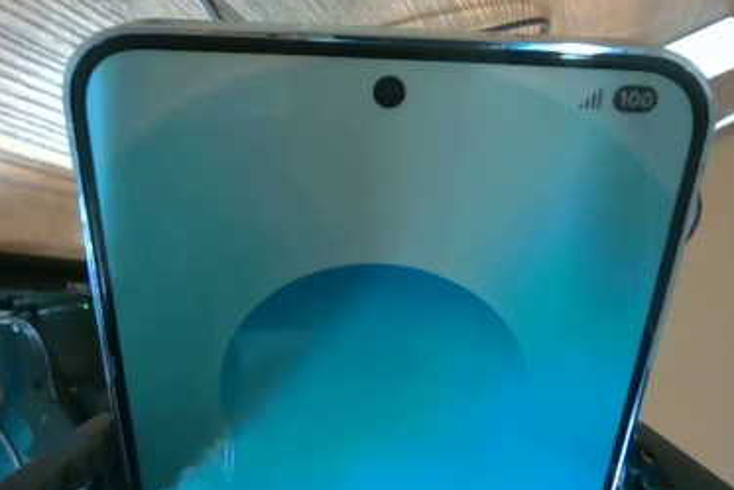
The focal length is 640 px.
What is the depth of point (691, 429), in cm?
78.7
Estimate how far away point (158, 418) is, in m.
0.085
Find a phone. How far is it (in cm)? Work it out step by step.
Location: (386, 201)
Edges: (95, 297), (666, 301)
Apparent span = sqrt((666 - 95)^2 + (301 - 297)^2) = 571 px
Physical span ≈ 7.0 cm
Depth = focal length * physical span / apparent span = 640 * 7.0 / 571 = 7.8 cm
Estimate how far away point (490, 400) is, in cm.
8.3
